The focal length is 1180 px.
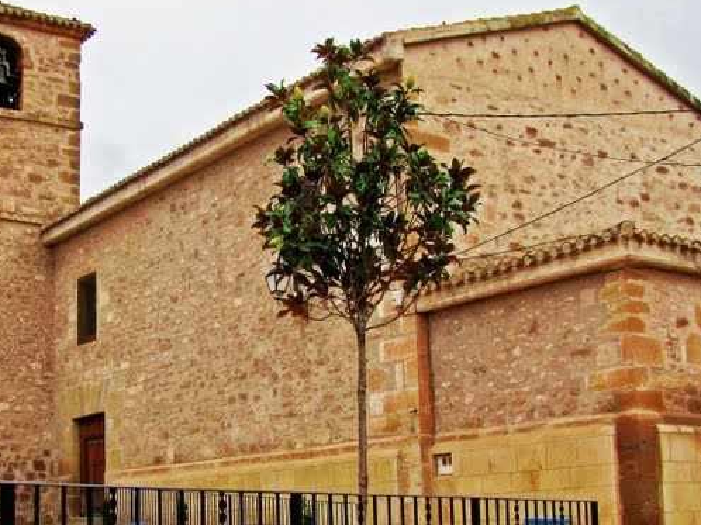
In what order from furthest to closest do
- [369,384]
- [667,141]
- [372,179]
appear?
[667,141] > [369,384] > [372,179]

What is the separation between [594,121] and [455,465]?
5569 millimetres

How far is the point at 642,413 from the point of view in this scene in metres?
12.0

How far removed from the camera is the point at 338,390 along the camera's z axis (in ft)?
47.4

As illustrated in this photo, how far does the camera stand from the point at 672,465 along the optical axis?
39.2 ft

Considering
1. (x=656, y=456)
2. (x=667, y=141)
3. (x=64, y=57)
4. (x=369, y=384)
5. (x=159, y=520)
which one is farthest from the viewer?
(x=64, y=57)

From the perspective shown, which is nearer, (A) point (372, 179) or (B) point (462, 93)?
(A) point (372, 179)

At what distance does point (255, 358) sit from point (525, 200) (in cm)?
412

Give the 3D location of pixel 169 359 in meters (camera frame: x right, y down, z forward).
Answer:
(-2.72, 1.46, 17.52)

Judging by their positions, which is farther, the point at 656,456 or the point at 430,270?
the point at 656,456

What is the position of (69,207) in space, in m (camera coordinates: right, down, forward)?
(-5.01, -0.98, 20.90)

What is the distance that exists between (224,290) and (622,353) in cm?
634

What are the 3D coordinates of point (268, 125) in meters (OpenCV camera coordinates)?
(-1.08, -1.76, 15.46)

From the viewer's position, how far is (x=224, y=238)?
1651cm

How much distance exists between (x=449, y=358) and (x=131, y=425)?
6621 millimetres

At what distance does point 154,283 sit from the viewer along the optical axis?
18.0 m

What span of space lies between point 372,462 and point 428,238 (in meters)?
7.58

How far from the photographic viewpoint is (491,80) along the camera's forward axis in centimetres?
1529

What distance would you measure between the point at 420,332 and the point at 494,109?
10.5 feet

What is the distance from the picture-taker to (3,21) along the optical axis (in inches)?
815

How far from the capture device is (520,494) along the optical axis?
12.8m

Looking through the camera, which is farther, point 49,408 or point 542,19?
point 49,408

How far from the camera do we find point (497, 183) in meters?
14.9
